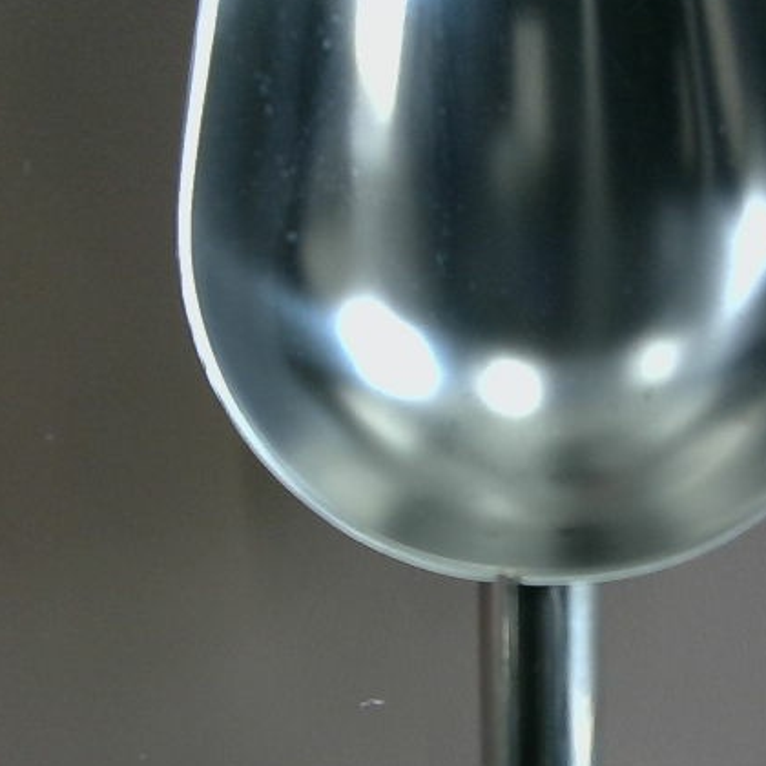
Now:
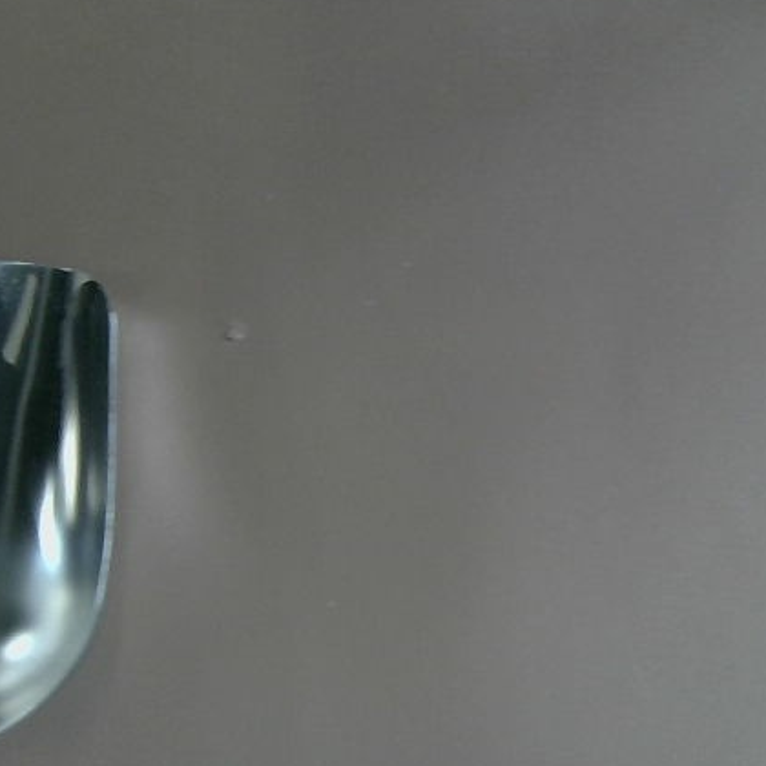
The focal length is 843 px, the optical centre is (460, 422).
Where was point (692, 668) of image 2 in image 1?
out of view
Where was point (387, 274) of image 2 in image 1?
out of view
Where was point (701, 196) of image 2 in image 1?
out of view
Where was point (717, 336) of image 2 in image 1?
out of view
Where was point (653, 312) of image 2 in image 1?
out of view
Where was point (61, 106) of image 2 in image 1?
out of view
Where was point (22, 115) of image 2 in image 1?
out of view
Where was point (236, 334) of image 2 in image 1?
out of view
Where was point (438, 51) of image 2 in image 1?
out of view
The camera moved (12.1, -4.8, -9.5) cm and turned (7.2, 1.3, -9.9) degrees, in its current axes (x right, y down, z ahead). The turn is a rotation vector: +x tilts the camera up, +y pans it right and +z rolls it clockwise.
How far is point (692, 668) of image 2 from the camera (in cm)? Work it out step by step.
Match in image 1: out of view, so can't triangulate
Depth ≈ 27.5 cm
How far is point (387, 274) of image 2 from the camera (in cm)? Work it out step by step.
Match in image 1: out of view, so can't triangulate
Depth ≈ 26.9 cm
